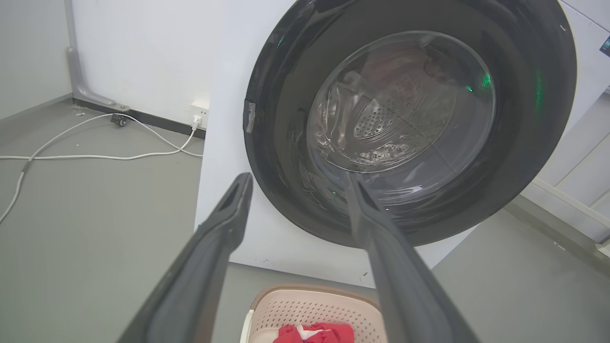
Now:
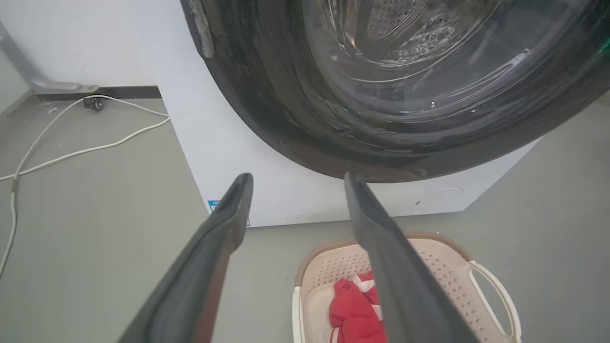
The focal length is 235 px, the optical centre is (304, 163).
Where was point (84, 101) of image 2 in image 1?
[112, 116]
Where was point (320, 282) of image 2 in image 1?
[267, 324]
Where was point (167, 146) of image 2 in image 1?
[170, 173]
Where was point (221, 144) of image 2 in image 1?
[228, 182]
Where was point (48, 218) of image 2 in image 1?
[45, 204]
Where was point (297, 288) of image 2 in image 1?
[251, 312]
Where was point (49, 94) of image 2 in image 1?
[85, 101]
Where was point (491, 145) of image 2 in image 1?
[419, 233]
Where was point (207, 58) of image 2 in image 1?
[246, 132]
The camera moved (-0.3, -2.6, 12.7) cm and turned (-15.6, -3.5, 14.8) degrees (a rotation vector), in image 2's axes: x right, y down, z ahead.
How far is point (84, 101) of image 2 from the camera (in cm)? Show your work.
Same point in image 1: (112, 116)
Lens distortion: too large to triangulate
Estimated depth: about 83.7 cm
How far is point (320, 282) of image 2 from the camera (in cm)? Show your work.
Same point in image 1: (267, 324)
Lens distortion: small
Without the rotation = (267, 324) rotated by (15.6, 3.5, -14.8) degrees = (314, 245)
Parallax in y = 245 - 282 = -37 px
Pixels from centre = 245 - 163 = 82 px
Depth = (focal length * move down - pixels from centre * move ahead) / parallax = (235 * (-2.6) - 82 * 12.7) / (-37) = (-611 - 1041.4) / (-37) = -1652.4 / (-37) = 44.7 cm
